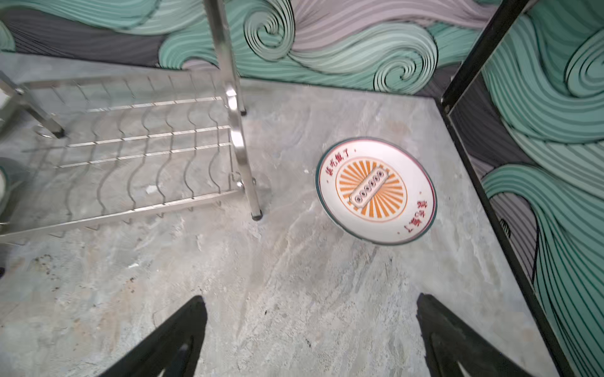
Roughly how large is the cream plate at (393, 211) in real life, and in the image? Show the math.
Actual size ~ 19.6 cm
Opposite edges: (318, 164), (433, 218)
Size in the image = sqrt((433 - 318)**2 + (218 - 164)**2) = 127 px
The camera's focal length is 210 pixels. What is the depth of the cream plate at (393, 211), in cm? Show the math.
Depth = focal length * actual size / size in the image = 210 * 19.6 / 127 = 32.4 cm
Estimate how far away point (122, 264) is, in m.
0.272
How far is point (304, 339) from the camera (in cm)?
24.8
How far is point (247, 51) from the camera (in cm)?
51.3
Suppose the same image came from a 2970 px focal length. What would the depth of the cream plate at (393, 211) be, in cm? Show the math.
Depth = focal length * actual size / size in the image = 2970 * 19.6 / 127 = 458.4 cm
